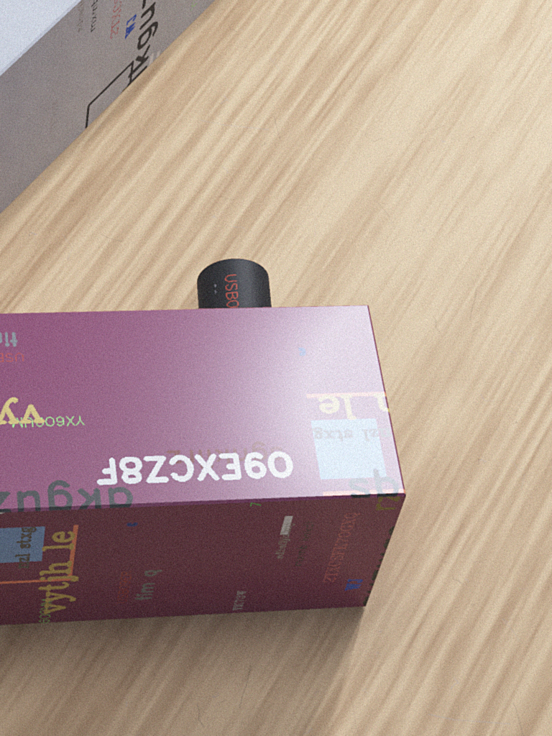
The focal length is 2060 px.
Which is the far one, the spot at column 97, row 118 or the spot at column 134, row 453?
spot at column 97, row 118
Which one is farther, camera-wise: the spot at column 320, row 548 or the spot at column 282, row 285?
spot at column 282, row 285
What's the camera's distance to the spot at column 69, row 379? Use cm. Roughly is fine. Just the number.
63
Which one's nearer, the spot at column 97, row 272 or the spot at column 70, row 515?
spot at column 70, row 515
